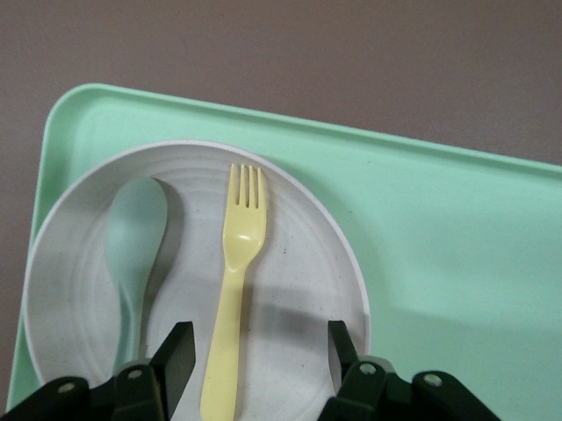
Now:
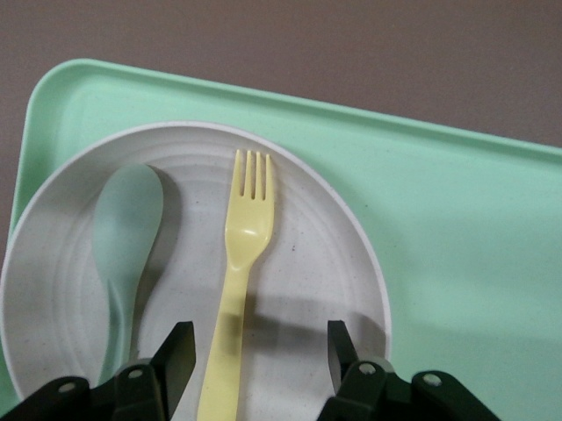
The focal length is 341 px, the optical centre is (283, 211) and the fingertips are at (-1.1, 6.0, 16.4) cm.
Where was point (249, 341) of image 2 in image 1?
[246, 335]
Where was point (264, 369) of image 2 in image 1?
[260, 361]
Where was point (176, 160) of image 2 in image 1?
[178, 173]
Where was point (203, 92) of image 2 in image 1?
[201, 112]
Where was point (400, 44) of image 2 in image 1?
[380, 65]
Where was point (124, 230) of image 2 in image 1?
[132, 237]
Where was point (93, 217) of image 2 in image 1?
[105, 225]
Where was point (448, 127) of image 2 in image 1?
[421, 141]
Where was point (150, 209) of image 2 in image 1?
[156, 217]
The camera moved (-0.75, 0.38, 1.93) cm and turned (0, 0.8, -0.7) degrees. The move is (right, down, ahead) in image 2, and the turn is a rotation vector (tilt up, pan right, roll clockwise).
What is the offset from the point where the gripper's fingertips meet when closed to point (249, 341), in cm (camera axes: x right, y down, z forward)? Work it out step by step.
Match in image 1: (246, 335)
Lens distortion: small
Without the rotation = (246, 335) rotated by (0, -0.8, 0.7) degrees = (240, 335)
Parallax in x = 240 - 249 = -9 px, too small to triangulate
Depth by eye ≈ 18.4 cm
Right of the camera = (x - centre x) * depth / focal length = (249 - 283) * 18.4 / 341 = -1.8 cm
Down from the camera = (y - centre y) * depth / focal length = (341 - 211) * 18.4 / 341 = 7.0 cm
Offset = (right, down, depth) - fingertips = (-1.8, 7.0, 18.4) - (-1.1, 6.0, 16.4) = (-0.7, 1.0, 2.0) cm
Between the fingers? no
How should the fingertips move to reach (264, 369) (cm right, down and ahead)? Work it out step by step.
Match in image 1: (260, 361)
Lens distortion: small
Without the rotation = (260, 361) rotated by (0, -0.8, 0.7) degrees = (253, 361)
Parallax in x = 253 - 264 = -11 px
Pixels from centre = 253 - 283 = -30 px
Depth = (focal length * move right - pixels from centre * move ahead) / parallax = (341 * (-0.75) - (-30) * 1.93) / (-11) = (-255.75 - (-57.9)) / (-11) = -197.85 / (-11) = 18.0 cm
Right of the camera = (x - centre x) * depth / focal length = (264 - 283) * 18.0 / 341 = -1.0 cm
Down from the camera = (y - centre y) * depth / focal length = (369 - 211) * 18.0 / 341 = 8.3 cm
Offset = (right, down, depth) - fingertips = (-1.0, 8.3, 18.0) - (-1.1, 6.0, 16.4) = (0.1, 2.3, 1.6) cm
Between the fingers? no
